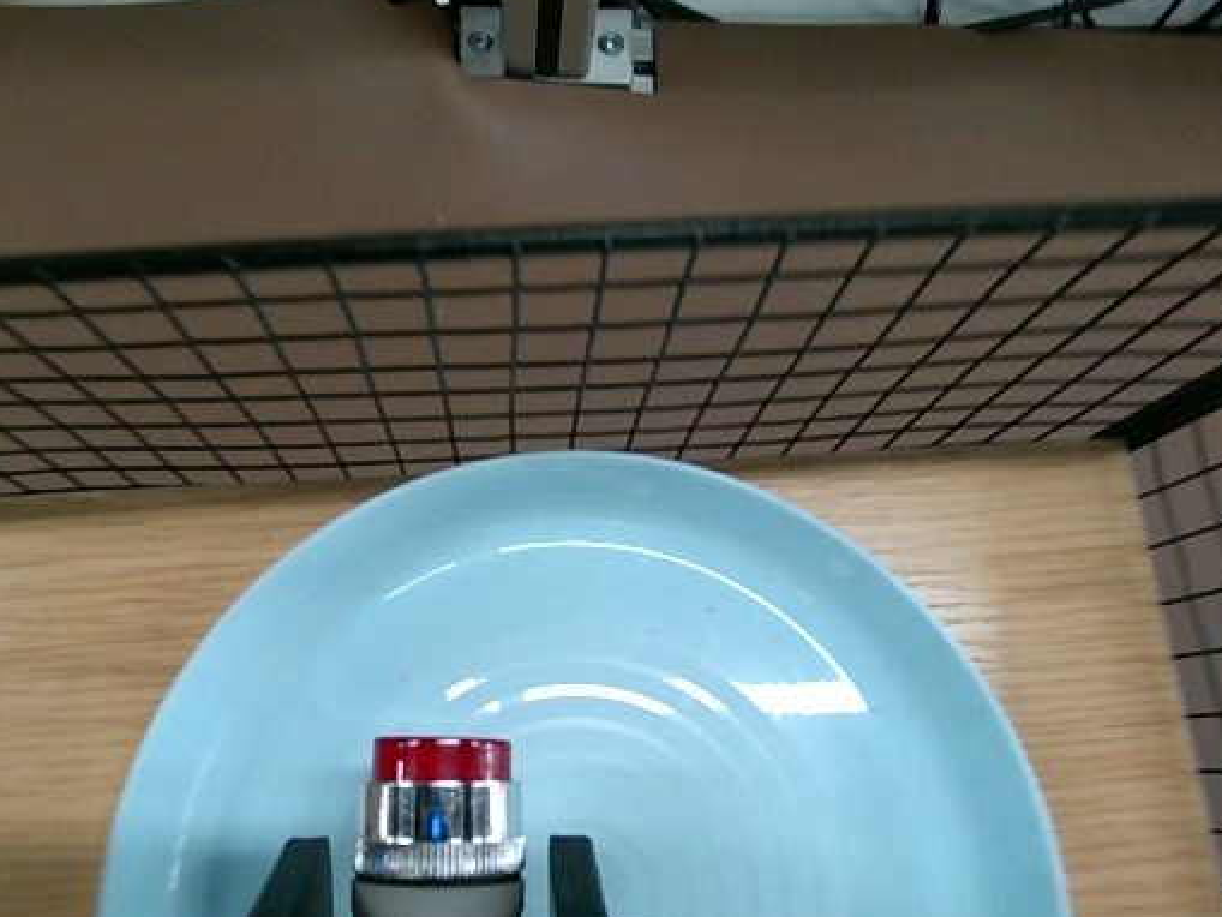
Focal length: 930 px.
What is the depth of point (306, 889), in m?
0.143
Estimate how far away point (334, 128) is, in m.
0.422
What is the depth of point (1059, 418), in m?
0.218
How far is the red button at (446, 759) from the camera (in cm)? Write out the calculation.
Real size ~ 2.2 cm
Edges: (375, 759), (510, 759)
Size in pixels = 510 - 375 = 135 px
Distance = focal length * real size / size in pixels = 930 * 2.2 / 135 = 15.2 cm
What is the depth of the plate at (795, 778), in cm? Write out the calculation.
Real size ~ 17.3 cm
Edges: (167, 701), (1042, 805)
Size in pixels = sqrt((1042 - 167)**2 + (805 - 701)**2) = 881 px
Distance = focal length * real size / size in pixels = 930 * 17.3 / 881 = 18.3 cm
